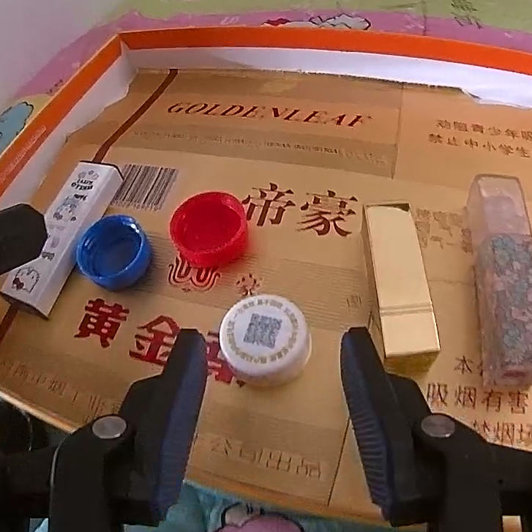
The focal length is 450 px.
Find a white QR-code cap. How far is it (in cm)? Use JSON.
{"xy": [269, 337], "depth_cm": 13.9}
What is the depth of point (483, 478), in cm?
6.2
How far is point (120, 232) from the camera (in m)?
0.180
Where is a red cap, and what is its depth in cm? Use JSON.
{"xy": [209, 227], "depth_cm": 17.8}
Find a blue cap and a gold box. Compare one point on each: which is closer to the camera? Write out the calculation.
Blue cap: pixel (114, 252), depth: about 17.8 cm
Gold box: pixel (401, 292), depth: about 13.8 cm
Compare the depths: 13.8 < 17.8
Closer to the camera: gold box
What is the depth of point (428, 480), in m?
0.067
